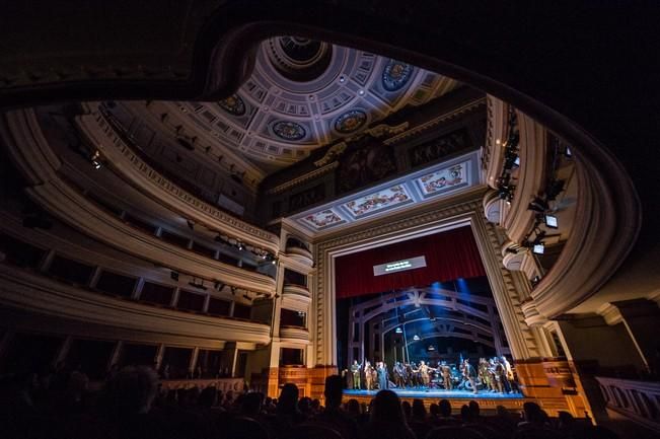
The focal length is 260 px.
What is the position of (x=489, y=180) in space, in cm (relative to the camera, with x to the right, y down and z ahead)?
(440, -106, 705)

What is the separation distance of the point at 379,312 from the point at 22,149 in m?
14.6

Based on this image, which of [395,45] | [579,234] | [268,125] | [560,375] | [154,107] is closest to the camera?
[395,45]

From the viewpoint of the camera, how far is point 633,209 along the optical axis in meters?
2.61

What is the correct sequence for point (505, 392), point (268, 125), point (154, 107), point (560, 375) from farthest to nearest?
point (268, 125)
point (154, 107)
point (505, 392)
point (560, 375)

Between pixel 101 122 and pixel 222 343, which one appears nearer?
pixel 101 122

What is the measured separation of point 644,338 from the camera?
5.05 m

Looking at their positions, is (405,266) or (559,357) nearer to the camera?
(559,357)

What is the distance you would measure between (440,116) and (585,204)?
8961mm

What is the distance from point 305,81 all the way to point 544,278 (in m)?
11.5

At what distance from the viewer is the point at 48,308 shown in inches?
237

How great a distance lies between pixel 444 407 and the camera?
4430mm

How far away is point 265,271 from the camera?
13.4m

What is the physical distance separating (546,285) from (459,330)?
12.2 m

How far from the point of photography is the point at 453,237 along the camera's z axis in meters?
11.6

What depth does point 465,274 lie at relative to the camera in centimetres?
1066

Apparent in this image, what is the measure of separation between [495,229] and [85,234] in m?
13.8

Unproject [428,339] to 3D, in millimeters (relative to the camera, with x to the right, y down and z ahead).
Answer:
(6454, 7851, 16750)

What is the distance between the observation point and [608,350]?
6234 mm

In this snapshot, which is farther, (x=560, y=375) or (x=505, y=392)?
(x=505, y=392)

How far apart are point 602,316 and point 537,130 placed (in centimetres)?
570

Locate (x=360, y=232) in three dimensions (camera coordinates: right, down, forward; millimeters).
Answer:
(1642, 712, 13781)

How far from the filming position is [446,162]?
9984 mm
